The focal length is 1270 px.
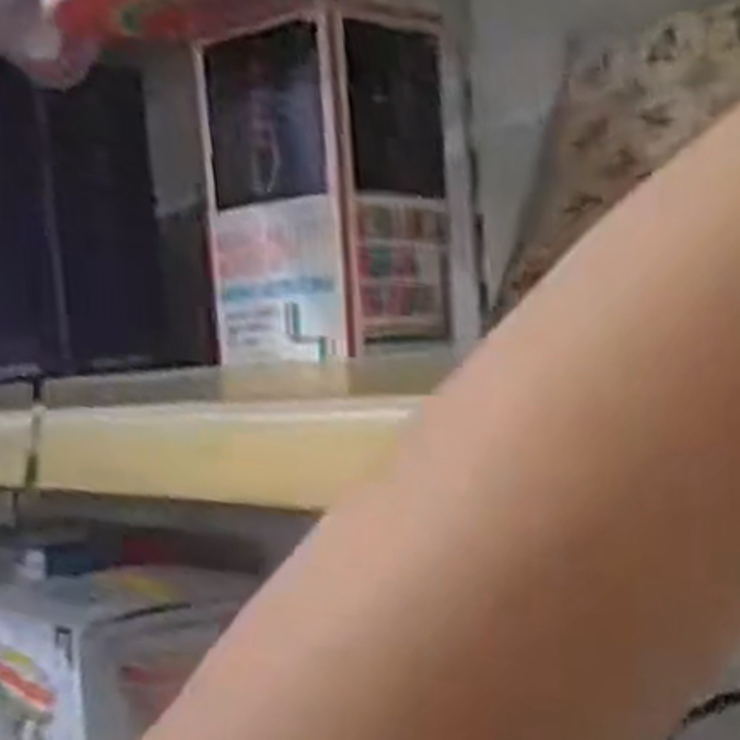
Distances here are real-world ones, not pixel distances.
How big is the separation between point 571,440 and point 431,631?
39 mm

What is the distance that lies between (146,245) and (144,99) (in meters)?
0.11

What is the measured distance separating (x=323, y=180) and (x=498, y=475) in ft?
1.49

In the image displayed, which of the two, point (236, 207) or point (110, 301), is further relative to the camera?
point (110, 301)

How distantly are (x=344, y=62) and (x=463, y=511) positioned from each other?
47.7 cm

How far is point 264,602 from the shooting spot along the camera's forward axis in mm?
192

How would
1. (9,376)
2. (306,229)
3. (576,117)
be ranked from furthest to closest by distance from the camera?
(9,376) > (576,117) > (306,229)

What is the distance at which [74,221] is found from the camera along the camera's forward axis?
938 millimetres

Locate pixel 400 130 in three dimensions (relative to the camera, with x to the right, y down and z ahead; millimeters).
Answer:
(15, -120, 652)

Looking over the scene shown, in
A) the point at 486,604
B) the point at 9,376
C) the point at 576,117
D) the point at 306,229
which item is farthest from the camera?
the point at 9,376

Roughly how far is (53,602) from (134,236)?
12.43 inches

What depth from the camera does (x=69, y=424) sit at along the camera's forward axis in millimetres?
739

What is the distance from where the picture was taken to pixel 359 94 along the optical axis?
632 mm

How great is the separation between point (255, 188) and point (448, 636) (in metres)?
0.49

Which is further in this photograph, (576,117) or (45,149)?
(45,149)

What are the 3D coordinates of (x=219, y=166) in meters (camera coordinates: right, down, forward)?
(-0.078, -0.105, 0.661)

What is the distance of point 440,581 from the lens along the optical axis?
0.575 ft

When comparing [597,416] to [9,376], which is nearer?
[597,416]

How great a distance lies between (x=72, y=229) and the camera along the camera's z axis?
93.8 cm

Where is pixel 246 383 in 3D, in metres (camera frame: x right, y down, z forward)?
(-0.065, 0.007, 0.670)

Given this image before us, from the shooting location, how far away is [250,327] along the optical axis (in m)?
0.66

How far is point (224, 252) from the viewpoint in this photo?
0.68m

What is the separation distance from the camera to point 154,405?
2.629 ft
